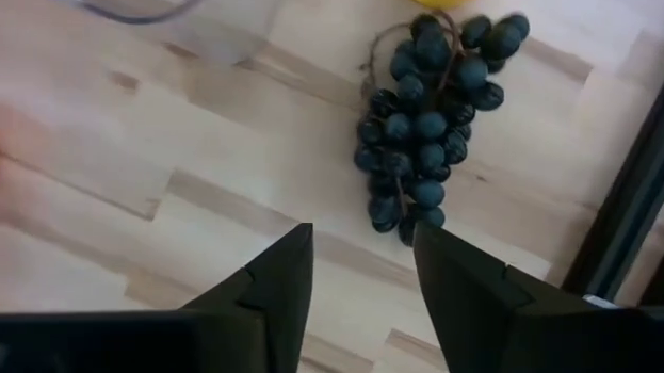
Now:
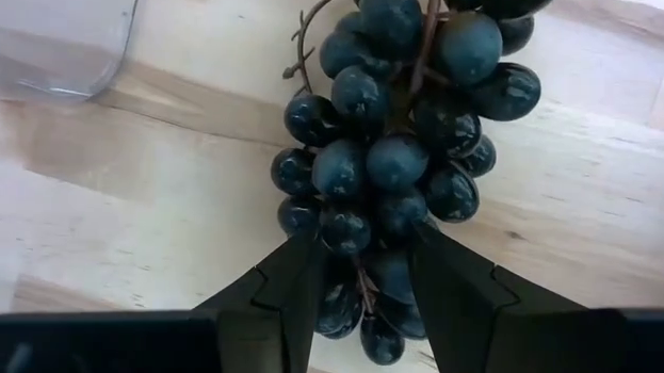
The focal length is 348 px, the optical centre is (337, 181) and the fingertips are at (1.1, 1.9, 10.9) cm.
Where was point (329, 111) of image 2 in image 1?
[393, 98]
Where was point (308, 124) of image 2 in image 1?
[381, 104]
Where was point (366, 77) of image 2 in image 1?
[417, 81]
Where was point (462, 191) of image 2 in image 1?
[459, 148]
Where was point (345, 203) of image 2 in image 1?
[399, 148]
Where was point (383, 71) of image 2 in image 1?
[425, 78]
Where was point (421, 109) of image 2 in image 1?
[444, 99]
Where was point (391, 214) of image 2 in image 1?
[426, 157]
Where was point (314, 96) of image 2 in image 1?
[383, 89]
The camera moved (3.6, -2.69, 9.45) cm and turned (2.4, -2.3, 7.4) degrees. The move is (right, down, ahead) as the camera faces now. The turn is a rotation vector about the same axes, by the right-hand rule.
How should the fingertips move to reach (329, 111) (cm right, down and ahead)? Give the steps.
Match in image 1: (393, 98)
Lens distortion: small
Corrected for the turn = (393, 98) rotated by (-2.4, 2.3, -7.4) degrees = (397, 105)
Parallax in x = 397 - 329 = 68 px
Pixels from centre = 397 - 337 = 60 px
Depth = (focal length * move right - pixels from centre * move ahead) / parallax = (348 * 3.6 - 60 * 9.45) / 68 = (1252.8 - 567) / 68 = 685.8 / 68 = 10.1 cm
Right of the camera = (x - centre x) * depth / focal length = (329 - 337) * 10.1 / 348 = -0.2 cm
Down from the camera = (y - centre y) * depth / focal length = (111 - 181) * 10.1 / 348 = -2.0 cm
Offset = (right, down, depth) - fingertips = (-0.2, -2.0, 10.1) - (1.1, 1.9, 10.9) = (-1.3, -3.9, -0.8) cm
Is that point where the fingertips would close? no
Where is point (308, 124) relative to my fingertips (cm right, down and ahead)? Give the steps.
Match in image 1: (381, 104)
Lens distortion: small
Corrected for the turn = (381, 104) rotated by (-2.4, 2.3, -7.4) degrees = (385, 113)
Parallax in x = 385 - 308 = 77 px
Pixels from centre = 385 - 337 = 48 px
Depth = (focal length * move right - pixels from centre * move ahead) / parallax = (348 * 3.6 - 48 * 9.45) / 77 = (1252.8 - 453.6) / 77 = 799.2 / 77 = 10.4 cm
Right of the camera = (x - centre x) * depth / focal length = (308 - 337) * 10.4 / 348 = -0.9 cm
Down from the camera = (y - centre y) * depth / focal length = (124 - 181) * 10.4 / 348 = -1.7 cm
Offset = (right, down, depth) - fingertips = (-0.9, -1.7, 10.4) - (1.1, 1.9, 10.9) = (-2.0, -3.6, -0.5) cm
Is that point where the fingertips would close? no
